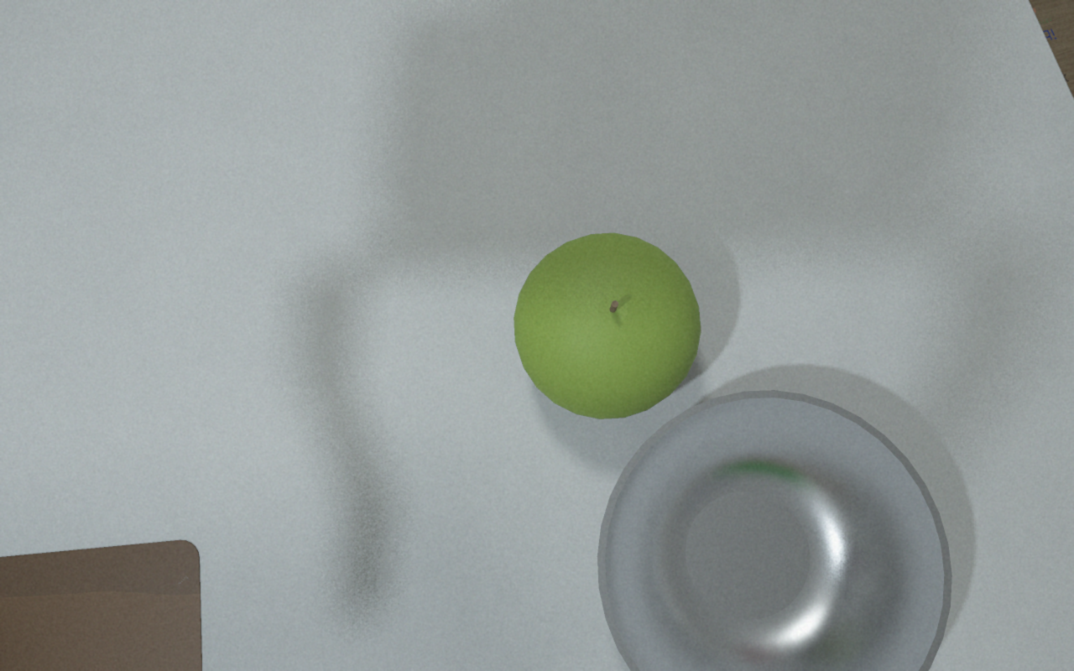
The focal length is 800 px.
- For the log: distance between the point at <715, 471> and the bowl at pixel <773, 544>?
A. 10.8 centimeters
B. 6.6 centimeters
C. 2.4 centimeters
D. 4.0 centimeters
- D.
- Tell me the distance from the camera to the bowl at pixel <773, 544>.
A. 34.9 centimeters
B. 19.6 centimeters
- A.
- Can you tell if the point at <715, 471> is more than 20 centimeters away from the camera?
A. No
B. Yes
- B.
